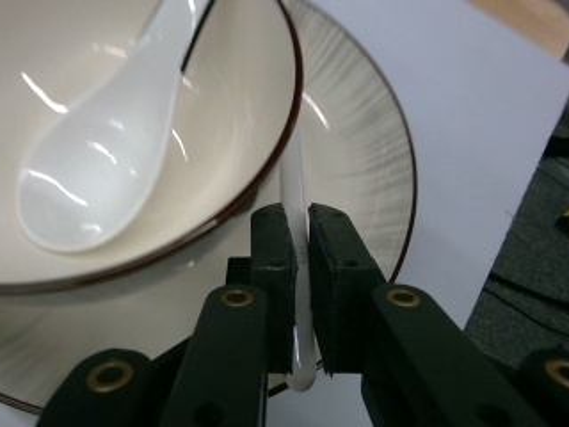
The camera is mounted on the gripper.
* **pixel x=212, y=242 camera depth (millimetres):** 144
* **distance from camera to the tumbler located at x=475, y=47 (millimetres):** No tumbler in view
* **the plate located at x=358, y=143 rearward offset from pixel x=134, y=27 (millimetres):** 37
